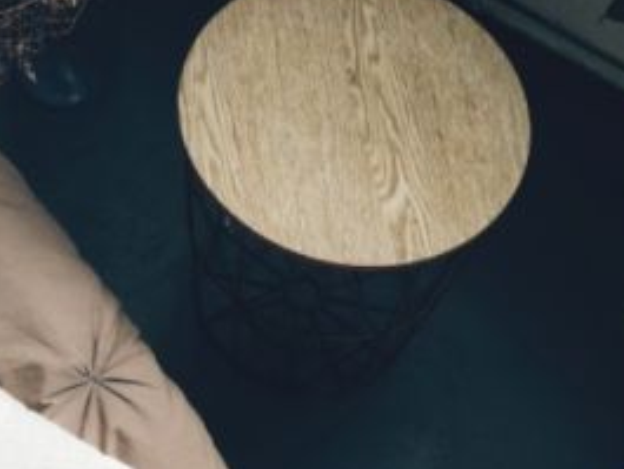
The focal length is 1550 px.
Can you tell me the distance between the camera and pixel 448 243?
6.14 ft

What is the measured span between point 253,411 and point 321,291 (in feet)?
0.81

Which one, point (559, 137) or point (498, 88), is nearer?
point (498, 88)

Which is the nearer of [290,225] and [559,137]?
[290,225]

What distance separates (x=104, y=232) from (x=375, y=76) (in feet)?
1.94

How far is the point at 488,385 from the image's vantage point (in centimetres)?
234

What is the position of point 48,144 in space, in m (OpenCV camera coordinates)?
(-0.42, -0.14, 2.44)

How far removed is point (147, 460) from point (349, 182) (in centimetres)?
43

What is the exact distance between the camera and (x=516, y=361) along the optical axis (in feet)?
7.76

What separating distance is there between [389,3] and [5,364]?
71 cm

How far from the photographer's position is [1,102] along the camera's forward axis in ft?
8.09

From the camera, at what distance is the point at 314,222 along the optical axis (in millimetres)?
1866

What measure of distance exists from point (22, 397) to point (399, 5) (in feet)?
2.39

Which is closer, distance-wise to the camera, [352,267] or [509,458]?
[352,267]

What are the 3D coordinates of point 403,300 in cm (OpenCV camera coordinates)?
(12, 9, 205)

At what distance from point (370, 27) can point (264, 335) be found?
0.48m

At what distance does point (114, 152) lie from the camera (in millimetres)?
2452

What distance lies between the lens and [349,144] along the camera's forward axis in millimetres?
1936

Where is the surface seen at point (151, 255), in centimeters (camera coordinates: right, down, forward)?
(-25, 3, 238)

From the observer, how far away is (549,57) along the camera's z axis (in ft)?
8.52

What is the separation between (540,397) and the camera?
2.34 meters
